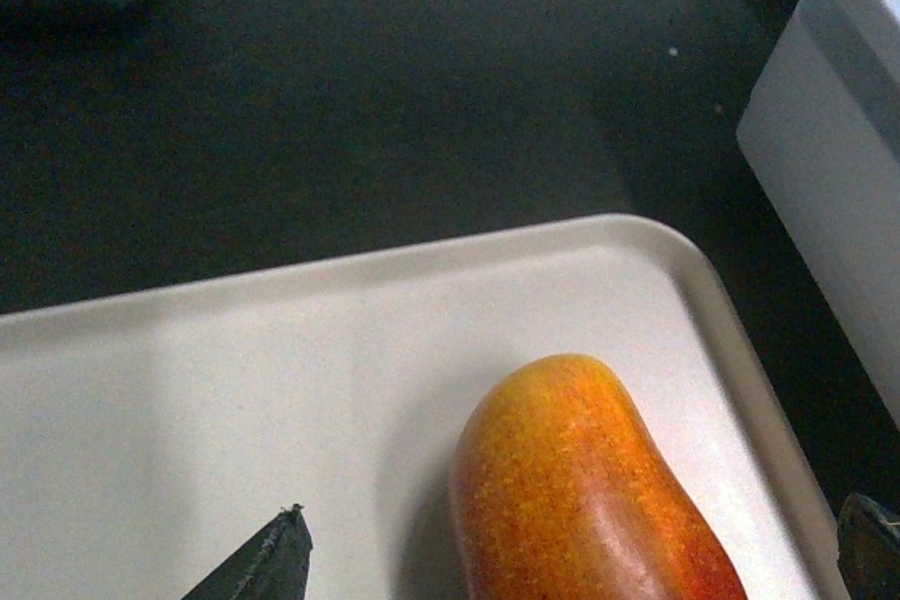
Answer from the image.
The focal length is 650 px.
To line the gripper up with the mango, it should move 0.8 centimeters right and 2.3 centimeters down.
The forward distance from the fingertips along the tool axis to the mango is 1.4 centimeters.
